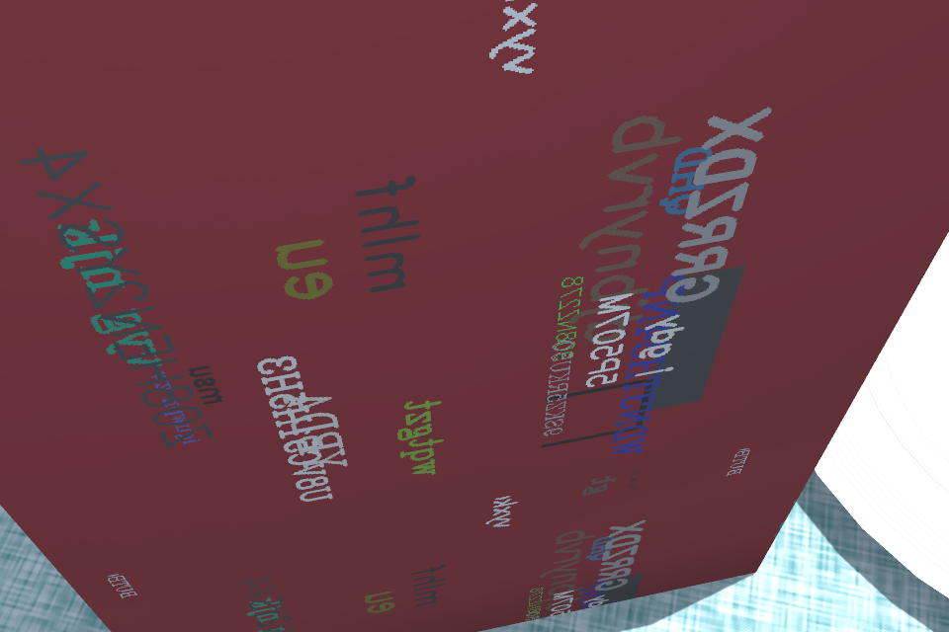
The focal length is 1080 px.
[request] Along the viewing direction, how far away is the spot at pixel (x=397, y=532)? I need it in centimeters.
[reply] 21 centimeters, roughly.
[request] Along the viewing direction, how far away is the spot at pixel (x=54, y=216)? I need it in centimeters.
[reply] 12 centimeters, roughly.
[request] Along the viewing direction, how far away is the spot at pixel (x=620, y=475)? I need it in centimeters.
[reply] 21 centimeters, roughly.
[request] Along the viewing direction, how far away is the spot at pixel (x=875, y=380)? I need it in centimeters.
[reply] 31 centimeters, roughly.
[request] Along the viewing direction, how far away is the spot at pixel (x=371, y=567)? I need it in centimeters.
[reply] 23 centimeters, roughly.
